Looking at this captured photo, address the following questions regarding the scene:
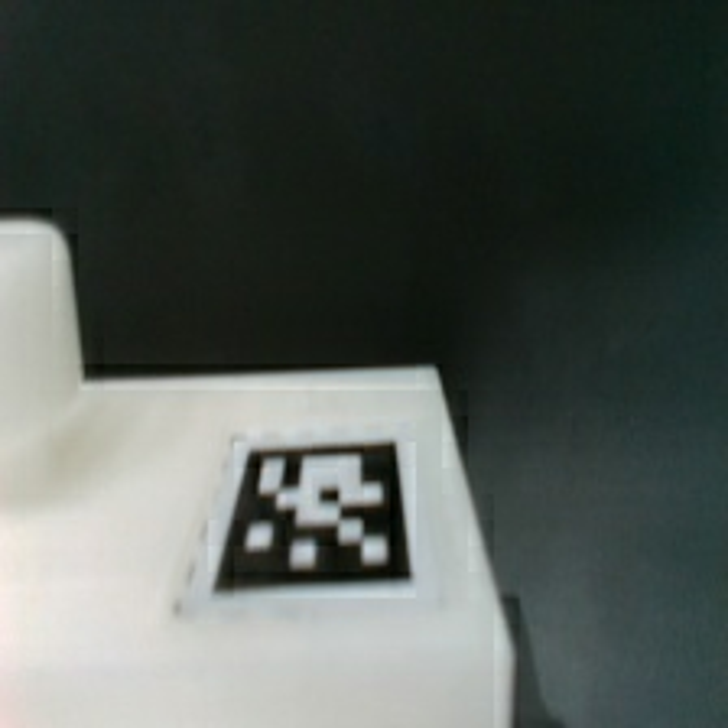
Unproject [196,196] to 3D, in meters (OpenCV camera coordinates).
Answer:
(-0.032, -0.017, 0.094)

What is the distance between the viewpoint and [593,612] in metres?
0.111

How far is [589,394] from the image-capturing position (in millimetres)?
104

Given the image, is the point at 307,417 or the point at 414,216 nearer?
the point at 307,417

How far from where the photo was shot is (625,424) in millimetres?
105

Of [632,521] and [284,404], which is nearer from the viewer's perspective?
[284,404]

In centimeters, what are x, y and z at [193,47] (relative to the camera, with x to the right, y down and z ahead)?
(-3.1, -3.1, 9.0)

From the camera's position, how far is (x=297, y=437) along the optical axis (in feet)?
0.239

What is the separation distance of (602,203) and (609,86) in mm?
12

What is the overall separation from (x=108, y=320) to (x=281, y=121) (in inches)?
1.51

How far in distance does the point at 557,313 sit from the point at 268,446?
0.060 meters

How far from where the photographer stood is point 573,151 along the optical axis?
0.097m

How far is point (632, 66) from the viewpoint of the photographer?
3.75 inches

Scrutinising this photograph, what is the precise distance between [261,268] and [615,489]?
7.6 cm

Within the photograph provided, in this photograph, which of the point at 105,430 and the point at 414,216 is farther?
the point at 414,216

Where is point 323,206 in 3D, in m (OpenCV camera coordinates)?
(-0.009, -0.016, 0.096)

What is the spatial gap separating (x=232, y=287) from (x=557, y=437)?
0.067 meters

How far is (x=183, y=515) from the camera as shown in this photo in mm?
61

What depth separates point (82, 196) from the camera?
9.3cm

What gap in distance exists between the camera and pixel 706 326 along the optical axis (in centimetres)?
10.3
